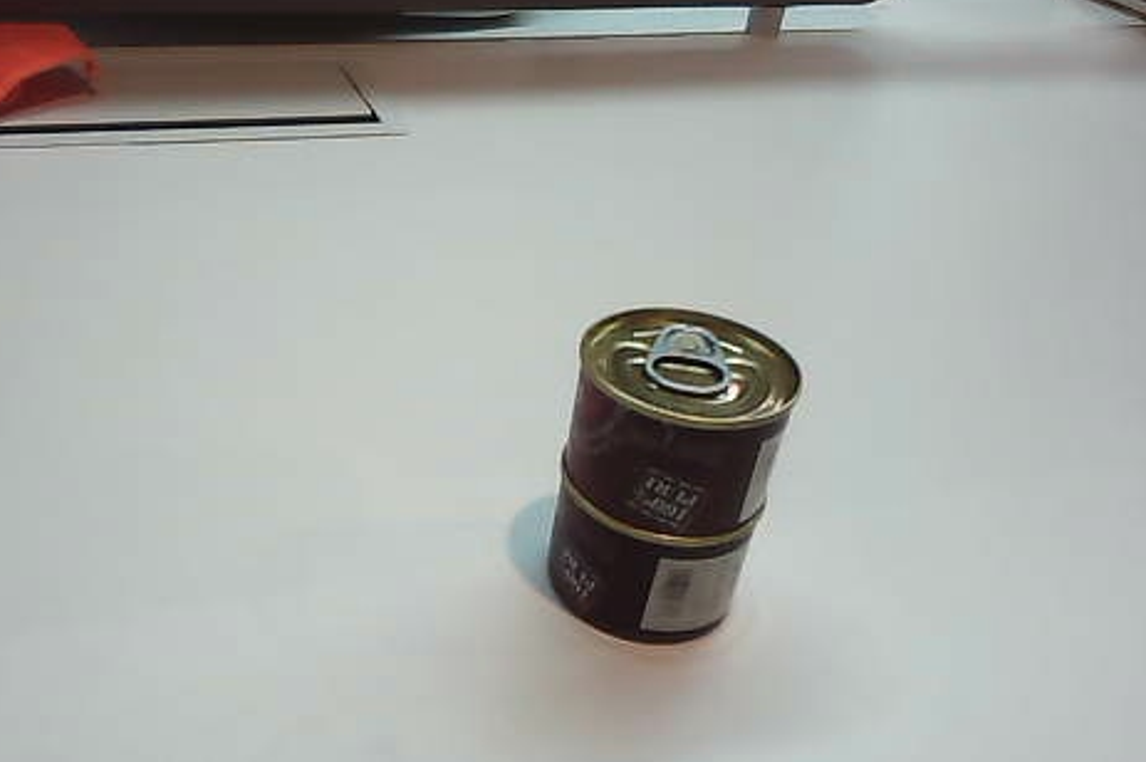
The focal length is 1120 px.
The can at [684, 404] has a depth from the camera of 26.2 centimetres.
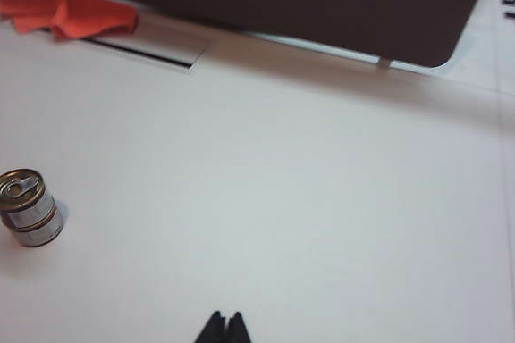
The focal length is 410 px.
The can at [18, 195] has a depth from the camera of 41.6 centimetres.
